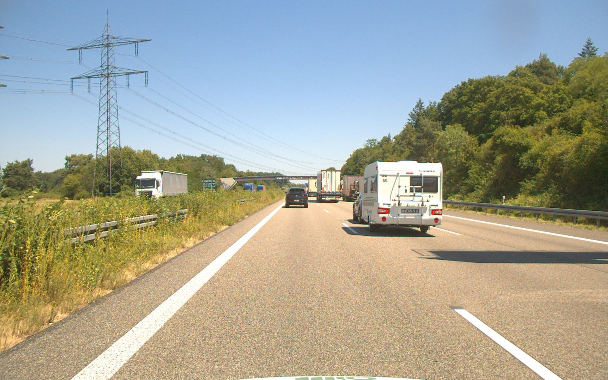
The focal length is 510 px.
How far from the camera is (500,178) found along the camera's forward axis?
146 ft

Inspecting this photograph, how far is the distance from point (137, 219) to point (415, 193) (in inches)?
341

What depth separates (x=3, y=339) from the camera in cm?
516

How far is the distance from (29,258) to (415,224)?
11.9m

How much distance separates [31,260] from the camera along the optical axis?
682 cm

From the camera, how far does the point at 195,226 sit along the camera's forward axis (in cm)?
1603

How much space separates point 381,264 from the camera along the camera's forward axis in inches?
418

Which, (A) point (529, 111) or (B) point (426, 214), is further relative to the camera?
(A) point (529, 111)

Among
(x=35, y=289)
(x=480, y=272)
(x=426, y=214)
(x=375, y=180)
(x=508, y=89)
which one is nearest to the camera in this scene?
(x=35, y=289)

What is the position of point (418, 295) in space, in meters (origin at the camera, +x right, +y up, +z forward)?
(1.61, -1.52, 7.52)

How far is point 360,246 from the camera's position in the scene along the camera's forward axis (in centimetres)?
1427

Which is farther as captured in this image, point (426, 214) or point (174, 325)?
point (426, 214)

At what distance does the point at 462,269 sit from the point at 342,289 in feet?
10.7

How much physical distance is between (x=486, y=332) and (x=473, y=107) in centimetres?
7306

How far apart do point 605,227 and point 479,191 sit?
963 inches

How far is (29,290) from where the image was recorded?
21.9 ft

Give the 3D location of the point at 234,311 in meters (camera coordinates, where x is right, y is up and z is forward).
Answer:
(-0.94, -1.51, 6.49)

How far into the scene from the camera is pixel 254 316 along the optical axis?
245 inches

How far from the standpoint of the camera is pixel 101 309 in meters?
6.49

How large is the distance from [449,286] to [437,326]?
2.54 m

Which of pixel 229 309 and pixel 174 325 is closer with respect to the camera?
pixel 174 325

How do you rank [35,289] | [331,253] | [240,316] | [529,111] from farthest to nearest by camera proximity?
[529,111]
[331,253]
[35,289]
[240,316]

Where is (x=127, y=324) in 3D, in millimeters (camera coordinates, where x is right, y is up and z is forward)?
(-2069, -1492, 5814)
